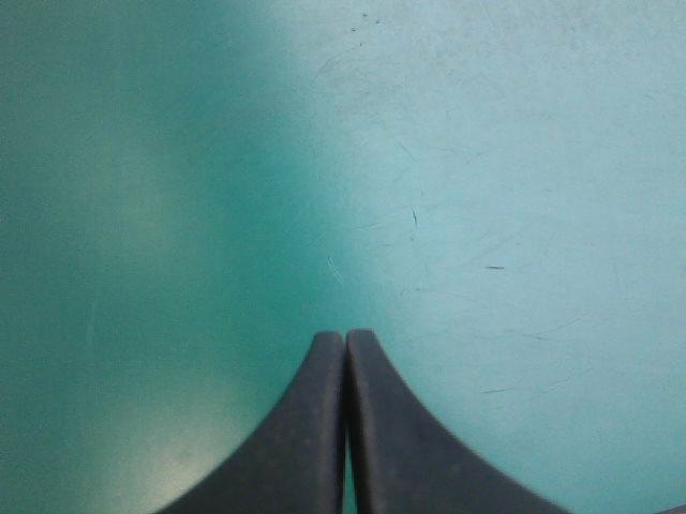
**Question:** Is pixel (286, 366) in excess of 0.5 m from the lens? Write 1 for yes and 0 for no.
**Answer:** 0

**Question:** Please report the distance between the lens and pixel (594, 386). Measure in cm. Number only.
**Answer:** 27.6

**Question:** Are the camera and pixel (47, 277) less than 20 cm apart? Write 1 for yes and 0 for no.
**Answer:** 0

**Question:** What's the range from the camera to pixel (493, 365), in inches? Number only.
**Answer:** 11.2

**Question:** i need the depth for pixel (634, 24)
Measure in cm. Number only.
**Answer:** 33.6

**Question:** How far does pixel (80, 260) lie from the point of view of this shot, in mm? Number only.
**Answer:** 324

